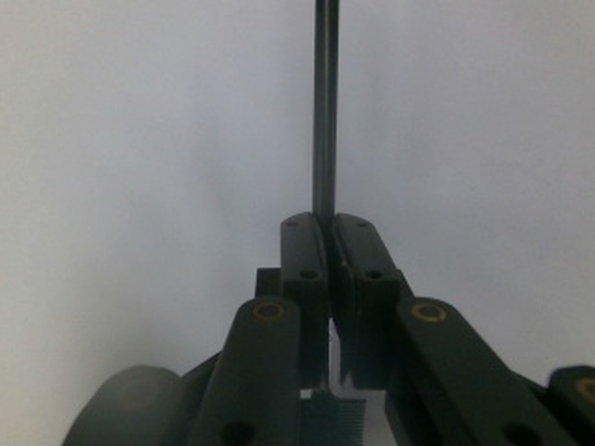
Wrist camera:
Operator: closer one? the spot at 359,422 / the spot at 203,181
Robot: The spot at 359,422 is closer.
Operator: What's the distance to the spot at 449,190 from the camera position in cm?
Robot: Roughly 12.5 cm.
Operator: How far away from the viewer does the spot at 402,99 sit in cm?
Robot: Its depth is about 12.8 cm.
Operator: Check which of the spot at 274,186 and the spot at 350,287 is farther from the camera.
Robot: The more distant is the spot at 274,186.
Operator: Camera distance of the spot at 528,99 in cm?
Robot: It's about 12.2 cm away.
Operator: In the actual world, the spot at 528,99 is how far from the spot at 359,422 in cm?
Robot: Looks like 10.3 cm.
